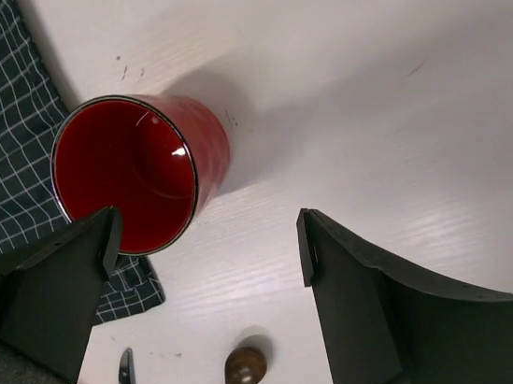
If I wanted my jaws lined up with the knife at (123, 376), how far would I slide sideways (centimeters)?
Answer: Left by 8.7 cm.
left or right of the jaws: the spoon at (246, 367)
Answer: Right.
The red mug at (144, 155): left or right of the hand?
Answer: Left.
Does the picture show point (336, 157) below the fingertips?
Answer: No.
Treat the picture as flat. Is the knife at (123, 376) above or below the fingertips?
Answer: Below.
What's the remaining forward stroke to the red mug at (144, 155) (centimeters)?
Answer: 10.2 cm.
